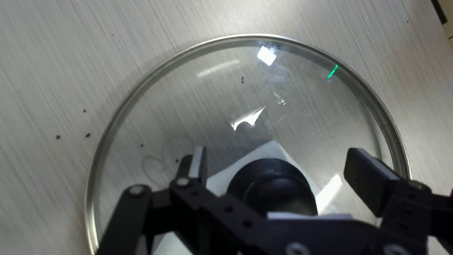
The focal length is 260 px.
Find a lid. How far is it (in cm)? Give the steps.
Location: (252, 94)
Edges: (96, 150), (392, 119)
Apparent size = √((392 − 96)² + (150 − 119)²) = 298 px
True size ≈ 24.9 cm
Depth = focal length × true size ÷ apparent size = 260 × 24.9 ÷ 298 = 21.7 cm
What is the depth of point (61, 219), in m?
0.204
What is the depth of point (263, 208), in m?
0.157
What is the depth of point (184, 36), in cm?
21.3
